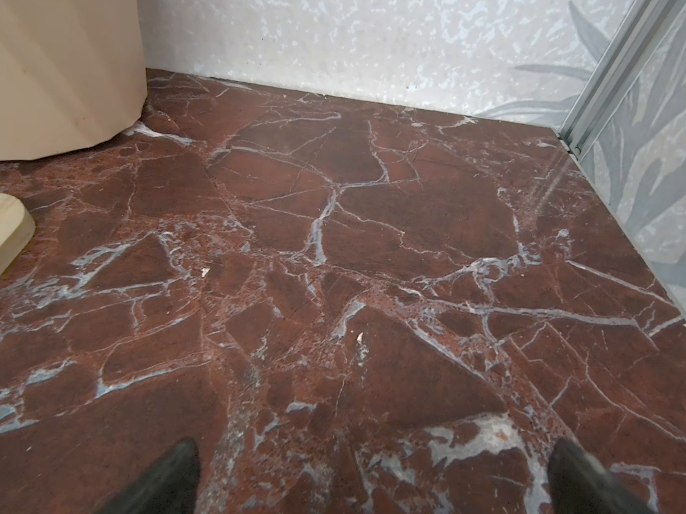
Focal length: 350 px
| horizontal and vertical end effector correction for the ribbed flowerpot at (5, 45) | Left: 20.4 centimeters, up: 9.9 centimeters |
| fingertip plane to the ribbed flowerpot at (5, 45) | 15.4 centimeters |
